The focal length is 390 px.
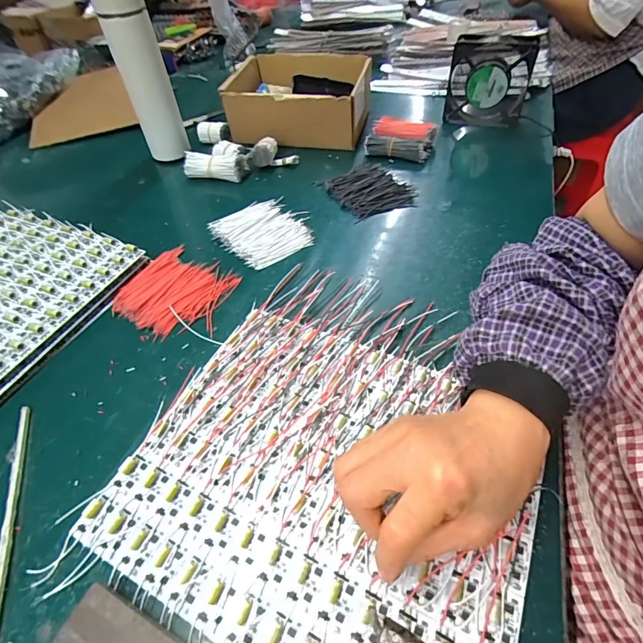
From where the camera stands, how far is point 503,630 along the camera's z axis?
229mm

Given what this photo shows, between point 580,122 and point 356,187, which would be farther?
point 580,122

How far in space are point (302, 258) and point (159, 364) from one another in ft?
0.659

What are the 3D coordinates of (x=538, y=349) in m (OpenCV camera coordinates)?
(0.152, 0.020, 0.273)

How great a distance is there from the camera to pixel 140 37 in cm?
55.0

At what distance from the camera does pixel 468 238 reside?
1.552 feet

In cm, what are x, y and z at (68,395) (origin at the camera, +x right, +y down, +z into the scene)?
(-23.2, 6.7, 35.8)

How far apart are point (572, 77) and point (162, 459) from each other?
120.9 centimetres

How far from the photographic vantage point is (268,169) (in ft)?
2.041

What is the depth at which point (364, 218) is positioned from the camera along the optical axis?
20.34 inches

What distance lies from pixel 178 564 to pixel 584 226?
1.307ft

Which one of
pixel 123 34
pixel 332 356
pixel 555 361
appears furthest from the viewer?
pixel 123 34

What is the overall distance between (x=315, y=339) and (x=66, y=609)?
0.867ft

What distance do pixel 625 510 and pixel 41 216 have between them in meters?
0.707

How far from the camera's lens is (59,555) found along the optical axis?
10.71 inches

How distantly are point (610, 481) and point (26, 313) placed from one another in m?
0.545

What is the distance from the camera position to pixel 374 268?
44.5 centimetres

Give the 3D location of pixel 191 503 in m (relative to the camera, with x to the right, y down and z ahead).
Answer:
(-0.096, 0.134, 0.288)

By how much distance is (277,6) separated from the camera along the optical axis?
166.7 cm

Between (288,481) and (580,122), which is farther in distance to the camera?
(580,122)

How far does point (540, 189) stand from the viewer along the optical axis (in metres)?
0.530

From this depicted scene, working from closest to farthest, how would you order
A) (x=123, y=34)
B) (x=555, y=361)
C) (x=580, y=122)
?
(x=555, y=361) → (x=123, y=34) → (x=580, y=122)

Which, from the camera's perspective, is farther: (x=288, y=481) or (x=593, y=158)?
(x=593, y=158)
